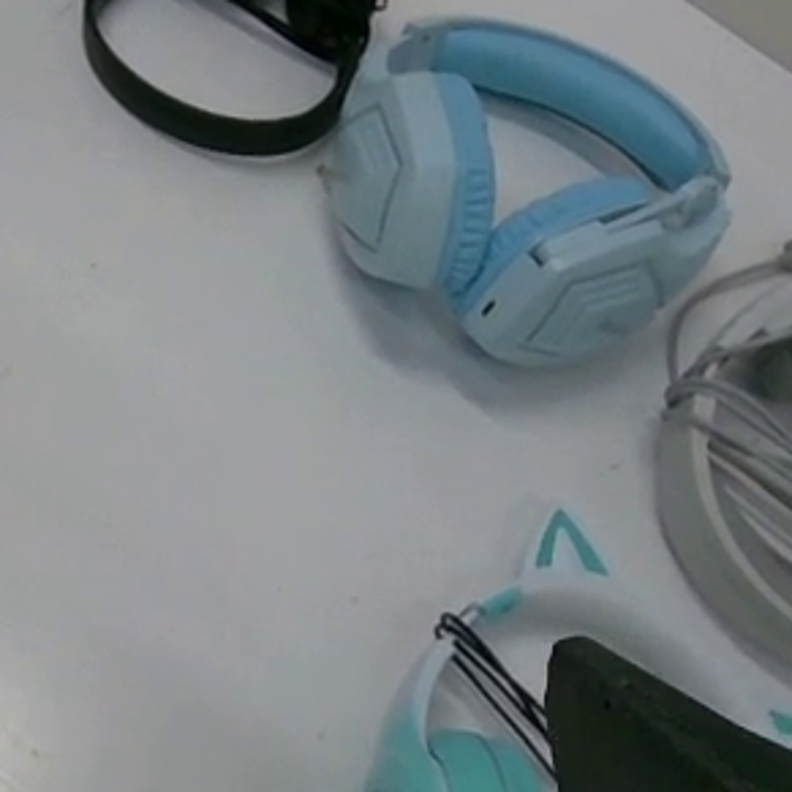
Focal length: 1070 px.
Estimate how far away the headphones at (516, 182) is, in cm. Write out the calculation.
True size ≈ 18.0 cm
Opposite edges: (358, 77), (677, 290)
Size in the image = √((677 - 358)² + (290 - 77)²) = 384 px
Distance = focal length · true size / size in the image = 1070 · 18.0 / 384 = 50.2 cm
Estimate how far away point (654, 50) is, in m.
0.668
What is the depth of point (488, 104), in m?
0.611
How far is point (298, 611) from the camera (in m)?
0.462
